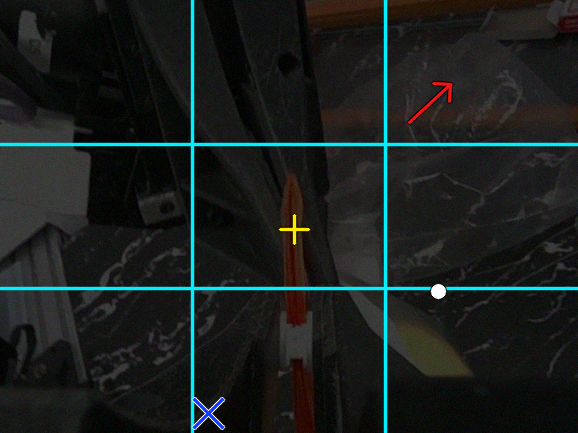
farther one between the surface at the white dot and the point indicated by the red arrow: point indicated by the red arrow
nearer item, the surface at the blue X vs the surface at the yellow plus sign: surface at the blue X
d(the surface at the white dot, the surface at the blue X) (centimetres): 41.8
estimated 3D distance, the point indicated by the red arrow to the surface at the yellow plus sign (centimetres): 42.6
